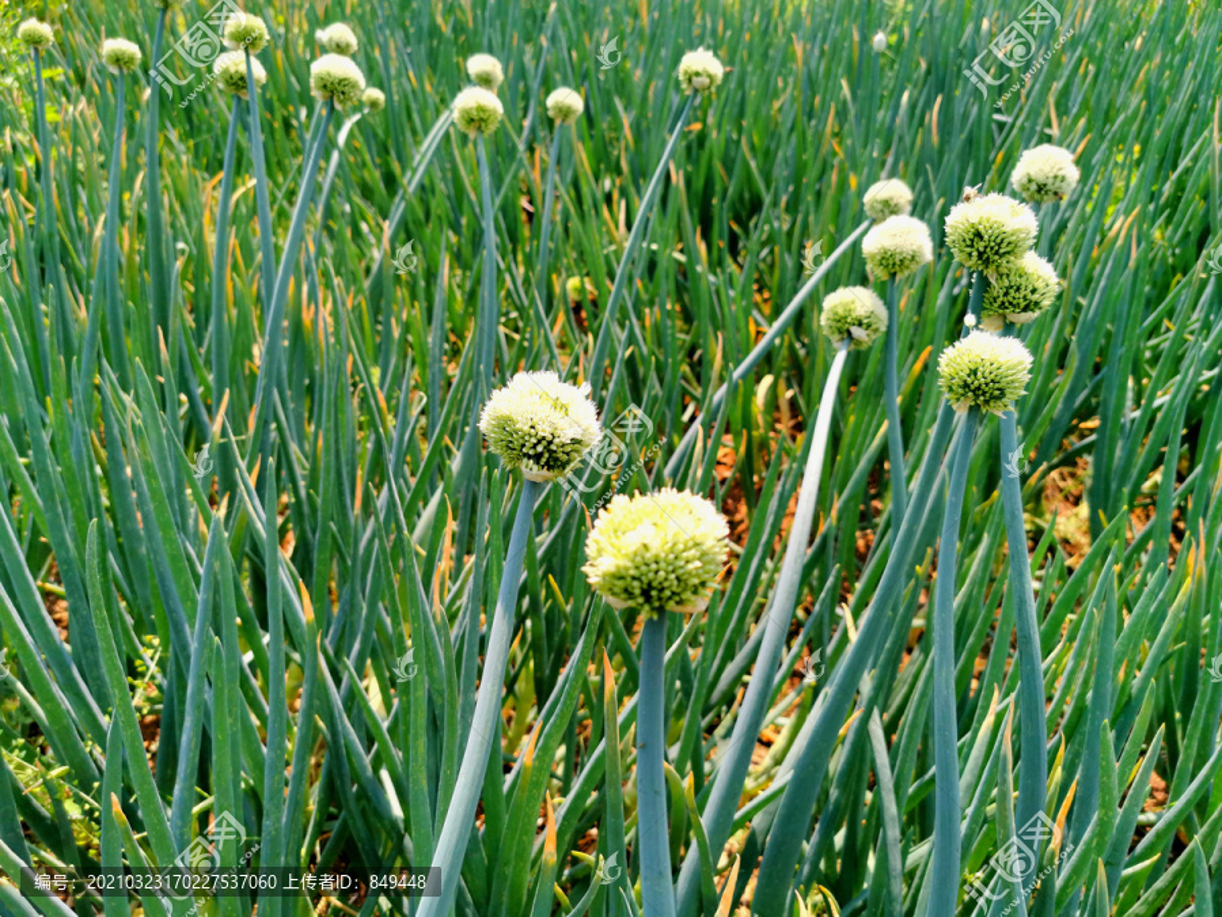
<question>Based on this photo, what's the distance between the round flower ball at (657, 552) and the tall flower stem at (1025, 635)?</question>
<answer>Approx. 26.3 centimeters</answer>
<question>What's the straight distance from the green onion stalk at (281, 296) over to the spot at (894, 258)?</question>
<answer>Approx. 43.5 centimeters</answer>
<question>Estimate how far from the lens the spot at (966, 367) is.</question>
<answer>Approx. 58.3 centimeters</answer>
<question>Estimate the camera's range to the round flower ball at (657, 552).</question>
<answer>Approx. 44.2 centimeters</answer>
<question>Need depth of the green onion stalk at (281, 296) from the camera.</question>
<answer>Approx. 86.7 centimeters</answer>
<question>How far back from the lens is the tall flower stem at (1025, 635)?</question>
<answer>Approx. 61.1 centimeters</answer>
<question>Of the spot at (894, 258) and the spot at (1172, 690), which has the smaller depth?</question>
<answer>The spot at (894, 258)</answer>
